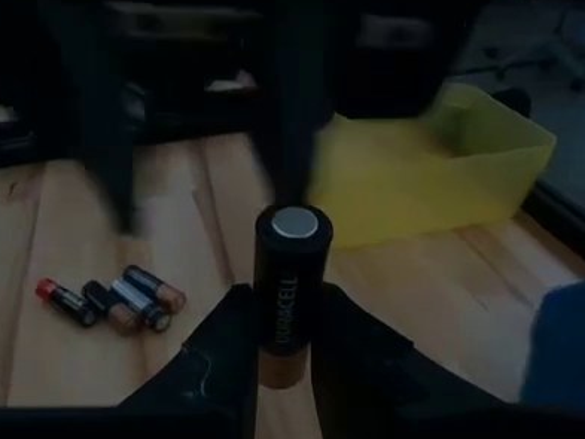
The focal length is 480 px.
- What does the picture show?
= In a dim view, a gripper's dark fingers hold an upright battery above a wooden surface, with more batteries and a translucent yellow container behind.
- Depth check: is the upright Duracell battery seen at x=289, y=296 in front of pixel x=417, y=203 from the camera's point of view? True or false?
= true
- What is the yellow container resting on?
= The yellow container is on a wooden surface.
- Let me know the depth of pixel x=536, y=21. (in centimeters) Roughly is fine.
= 330
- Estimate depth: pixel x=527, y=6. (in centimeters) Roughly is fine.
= 334
